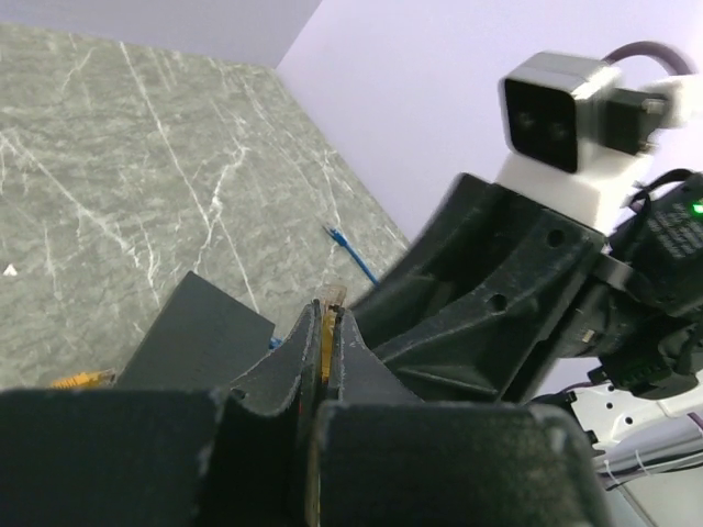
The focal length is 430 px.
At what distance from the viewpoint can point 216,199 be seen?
0.520 meters

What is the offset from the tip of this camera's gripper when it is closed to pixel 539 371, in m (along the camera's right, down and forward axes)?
(0.087, 0.027, 0.033)

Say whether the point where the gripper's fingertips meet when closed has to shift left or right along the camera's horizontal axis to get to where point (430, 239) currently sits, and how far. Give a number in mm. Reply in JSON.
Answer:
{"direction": "right", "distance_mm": 42}

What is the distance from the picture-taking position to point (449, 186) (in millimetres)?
776

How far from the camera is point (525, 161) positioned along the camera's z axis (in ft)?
0.644

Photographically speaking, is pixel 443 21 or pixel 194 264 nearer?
pixel 194 264

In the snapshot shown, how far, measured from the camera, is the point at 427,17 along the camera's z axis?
0.715 metres

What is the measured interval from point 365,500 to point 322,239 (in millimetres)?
596

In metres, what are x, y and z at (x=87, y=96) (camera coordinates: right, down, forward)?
(-0.293, -0.190, 0.474)

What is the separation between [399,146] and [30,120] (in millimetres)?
564

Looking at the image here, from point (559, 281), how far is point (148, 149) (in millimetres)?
473

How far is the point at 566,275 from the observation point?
0.163 metres

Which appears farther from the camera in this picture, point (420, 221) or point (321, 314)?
point (420, 221)

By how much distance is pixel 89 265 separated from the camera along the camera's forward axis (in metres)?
0.363

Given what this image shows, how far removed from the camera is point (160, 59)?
0.609 meters

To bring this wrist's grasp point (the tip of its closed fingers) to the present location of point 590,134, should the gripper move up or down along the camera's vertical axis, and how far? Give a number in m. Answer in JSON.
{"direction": "up", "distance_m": 0.070}

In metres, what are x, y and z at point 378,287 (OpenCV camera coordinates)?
(0.012, 0.009, 0.187)

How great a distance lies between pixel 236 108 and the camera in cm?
67.1

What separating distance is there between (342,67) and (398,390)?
83.1 centimetres

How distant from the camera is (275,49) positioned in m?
0.820

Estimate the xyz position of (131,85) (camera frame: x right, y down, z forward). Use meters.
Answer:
(-0.274, -0.227, 0.533)

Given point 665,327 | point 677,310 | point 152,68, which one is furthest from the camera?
point 152,68

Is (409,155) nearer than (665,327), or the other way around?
(665,327)

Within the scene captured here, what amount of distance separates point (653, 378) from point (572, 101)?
0.623ft

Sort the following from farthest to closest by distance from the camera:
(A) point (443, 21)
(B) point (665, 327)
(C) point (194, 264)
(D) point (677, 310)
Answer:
(A) point (443, 21), (C) point (194, 264), (B) point (665, 327), (D) point (677, 310)

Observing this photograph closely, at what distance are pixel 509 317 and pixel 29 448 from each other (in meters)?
0.161

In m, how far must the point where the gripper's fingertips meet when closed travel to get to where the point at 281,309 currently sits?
0.347
